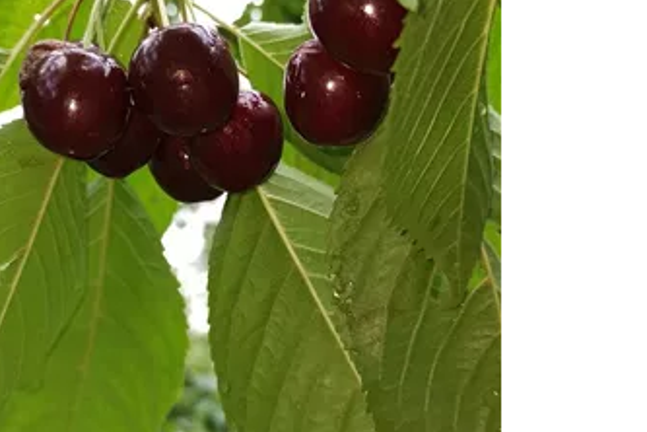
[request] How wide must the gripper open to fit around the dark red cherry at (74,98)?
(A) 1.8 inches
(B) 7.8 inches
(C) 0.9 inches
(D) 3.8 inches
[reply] C
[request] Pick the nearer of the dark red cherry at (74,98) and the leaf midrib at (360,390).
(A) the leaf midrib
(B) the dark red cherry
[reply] B
